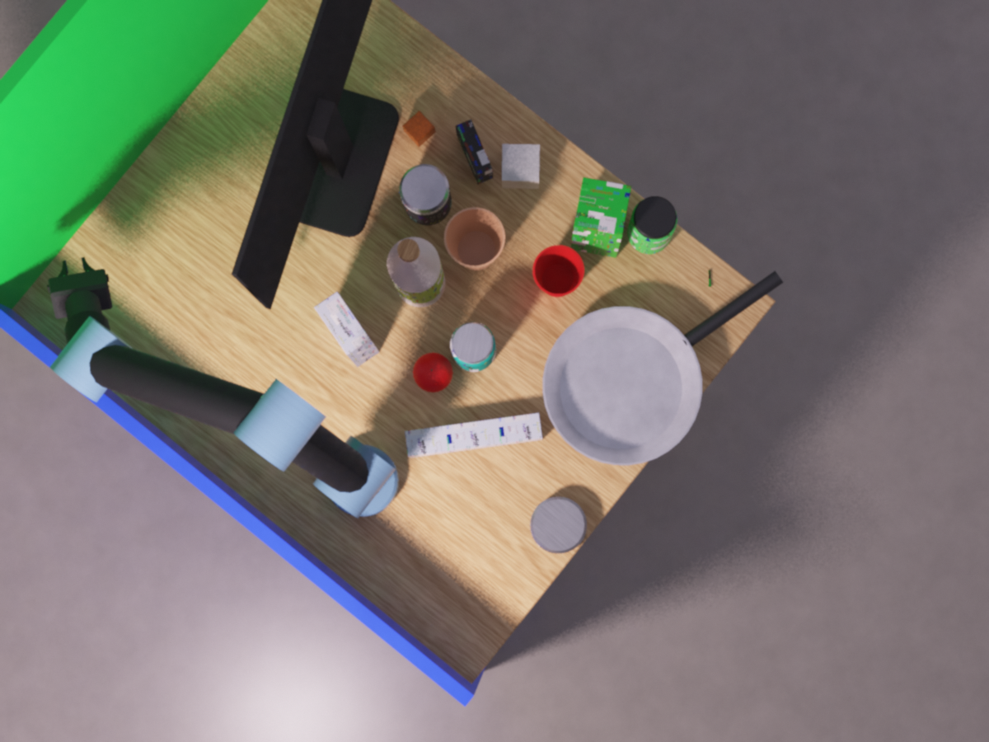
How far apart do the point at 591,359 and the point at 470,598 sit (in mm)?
405

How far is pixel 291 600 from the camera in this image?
347.0cm

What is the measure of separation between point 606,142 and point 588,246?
2.621 ft

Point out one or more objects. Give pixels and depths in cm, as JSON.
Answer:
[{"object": "jar", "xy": [652, 225], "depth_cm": 271.6}, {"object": "pan", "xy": [630, 379], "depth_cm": 282.2}]

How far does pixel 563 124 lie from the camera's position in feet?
11.666

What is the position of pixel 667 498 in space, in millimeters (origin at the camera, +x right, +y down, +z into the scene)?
(326, 239, 3477)

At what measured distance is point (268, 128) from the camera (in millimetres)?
2877

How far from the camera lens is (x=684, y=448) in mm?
3487

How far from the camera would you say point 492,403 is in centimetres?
282.6

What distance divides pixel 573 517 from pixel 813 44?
1262 mm

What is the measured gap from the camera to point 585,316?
9.161 feet

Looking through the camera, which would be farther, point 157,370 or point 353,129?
point 353,129

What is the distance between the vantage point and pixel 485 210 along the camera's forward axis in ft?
9.012

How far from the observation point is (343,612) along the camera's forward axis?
3466 mm

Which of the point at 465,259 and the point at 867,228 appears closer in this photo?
the point at 465,259

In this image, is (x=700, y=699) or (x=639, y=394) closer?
(x=639, y=394)

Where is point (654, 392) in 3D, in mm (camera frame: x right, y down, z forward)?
(244, 33, 2819)

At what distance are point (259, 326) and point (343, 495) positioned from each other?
361mm
